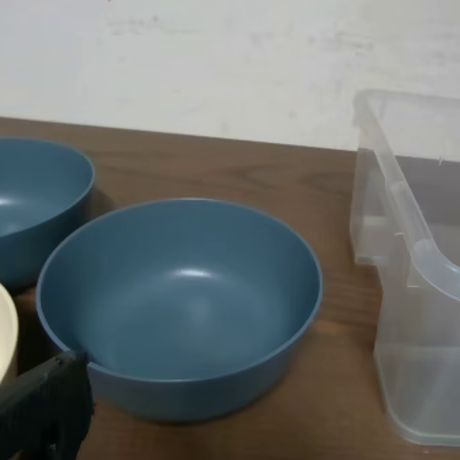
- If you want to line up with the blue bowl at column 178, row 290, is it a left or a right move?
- The blue bowl at column 178, row 290? left.
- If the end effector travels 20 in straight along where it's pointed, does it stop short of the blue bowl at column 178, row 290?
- No.
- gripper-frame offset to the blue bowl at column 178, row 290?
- Go 3.5 in to the left, 5.1 in down and 8.3 in forward.
